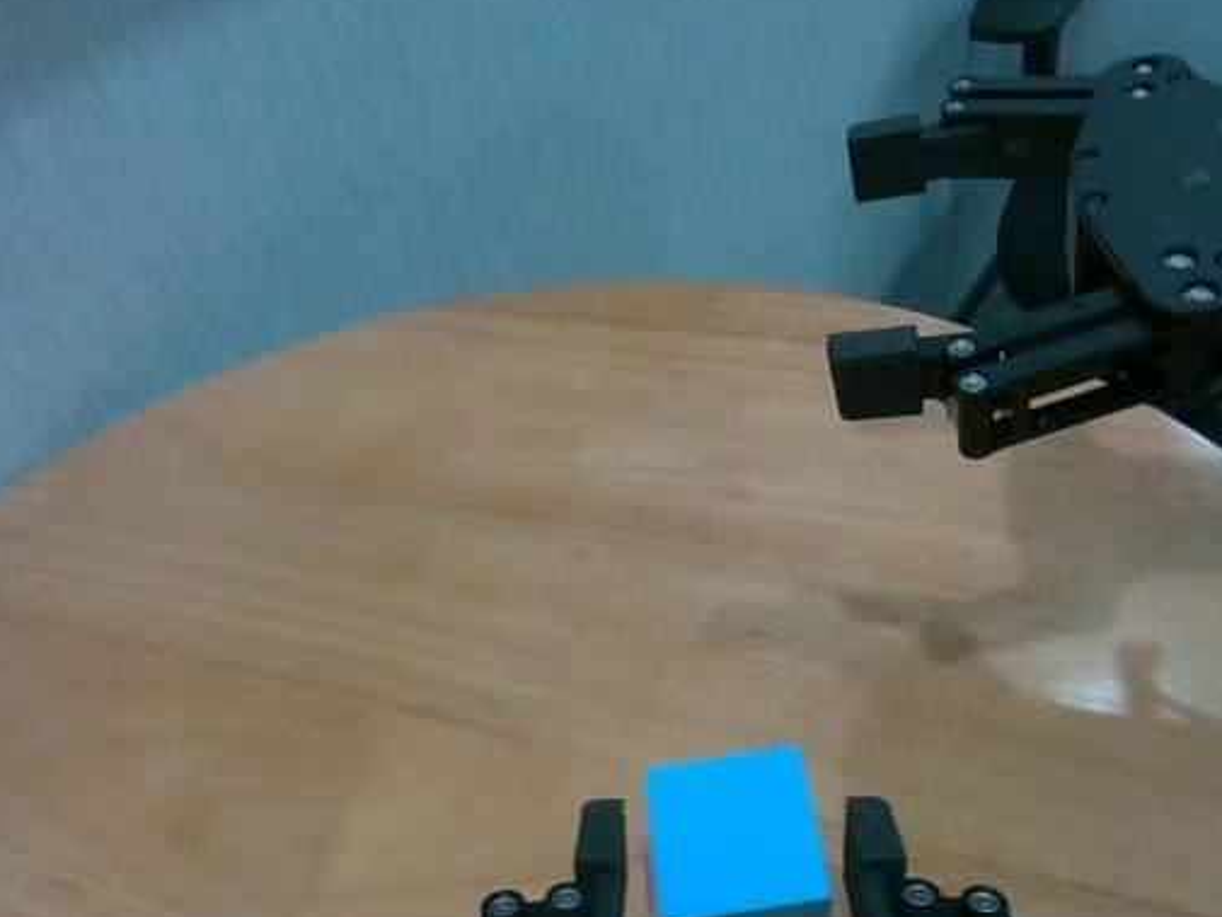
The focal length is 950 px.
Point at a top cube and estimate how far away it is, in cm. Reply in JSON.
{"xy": [739, 831], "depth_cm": 16.8}
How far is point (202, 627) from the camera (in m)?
0.333
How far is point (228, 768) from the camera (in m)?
0.296
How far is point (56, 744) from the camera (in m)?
0.310
